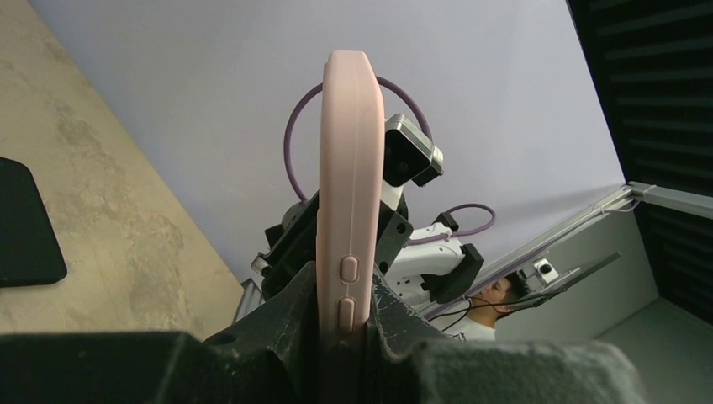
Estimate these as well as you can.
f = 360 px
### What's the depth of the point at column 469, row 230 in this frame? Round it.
88 cm

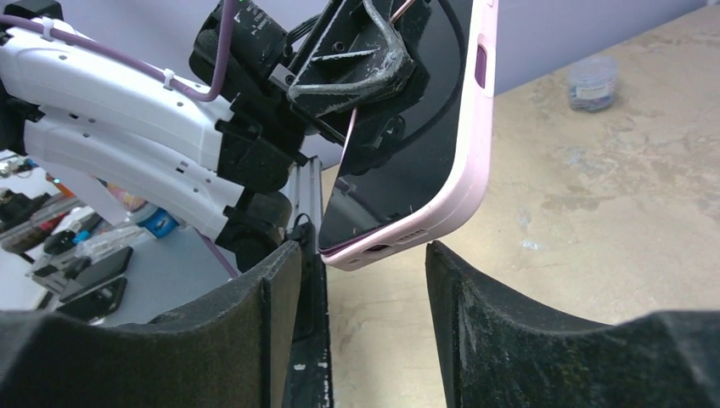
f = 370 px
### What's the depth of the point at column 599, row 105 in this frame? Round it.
50 cm

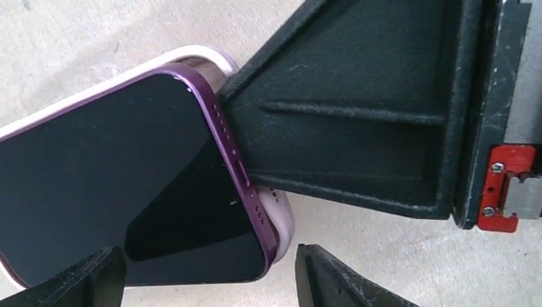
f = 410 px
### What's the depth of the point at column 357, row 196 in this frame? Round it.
11 cm

